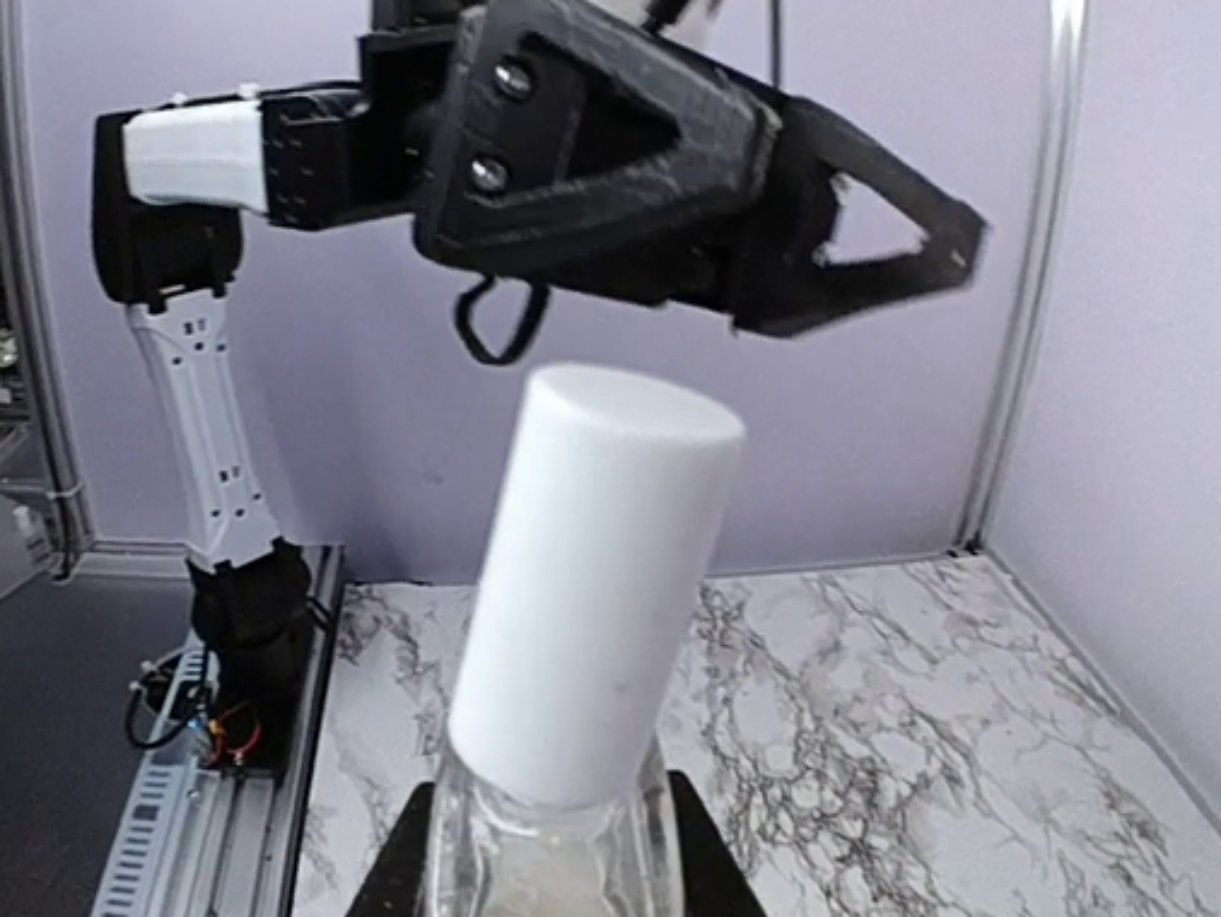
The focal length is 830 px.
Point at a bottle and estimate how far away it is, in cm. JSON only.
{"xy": [551, 855], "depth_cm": 6.2}
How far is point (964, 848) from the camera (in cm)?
48.5
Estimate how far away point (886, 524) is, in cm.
89.9
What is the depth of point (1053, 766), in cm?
54.8
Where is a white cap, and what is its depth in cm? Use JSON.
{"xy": [621, 469], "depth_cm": 5.1}
